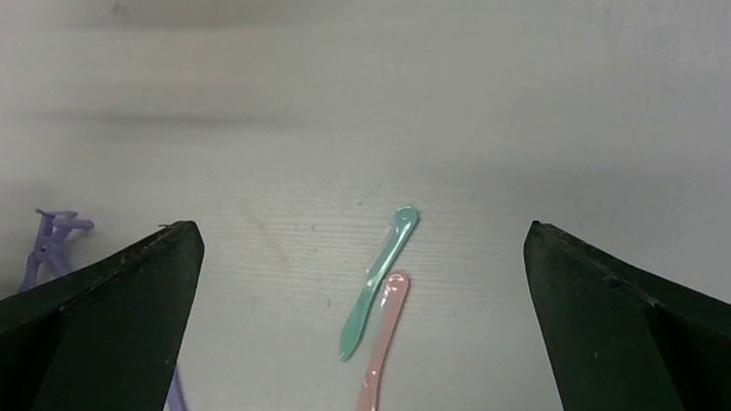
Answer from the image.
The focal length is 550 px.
Image-space vertical direction needed to move the mint stick seen at (378, 264) onto the pink stick seen at (381, 359): up or down? Answer in JSON. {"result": "down"}
How should the gripper move sideways to line up with the mint stick seen at (378, 264): to the left or to the right? Answer in JSON. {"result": "right"}
Are the fingers to the left of the pink stick seen at (381, 359)? Answer in JSON. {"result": true}
